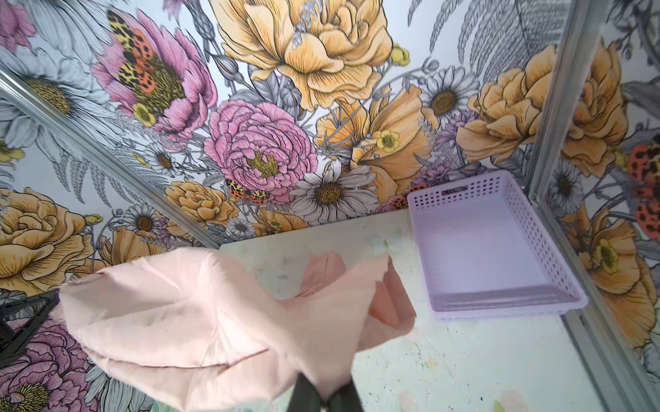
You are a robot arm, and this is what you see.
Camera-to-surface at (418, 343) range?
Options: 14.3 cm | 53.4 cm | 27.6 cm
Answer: 53.4 cm
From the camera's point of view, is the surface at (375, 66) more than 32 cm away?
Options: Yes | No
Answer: Yes
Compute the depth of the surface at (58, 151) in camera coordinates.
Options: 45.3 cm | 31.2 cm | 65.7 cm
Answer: 65.7 cm
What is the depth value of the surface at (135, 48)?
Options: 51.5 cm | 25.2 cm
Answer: 51.5 cm
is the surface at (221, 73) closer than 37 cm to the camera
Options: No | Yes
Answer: No
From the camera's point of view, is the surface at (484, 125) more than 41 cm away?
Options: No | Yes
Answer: Yes
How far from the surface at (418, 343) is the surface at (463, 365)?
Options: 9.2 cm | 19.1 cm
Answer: 9.2 cm
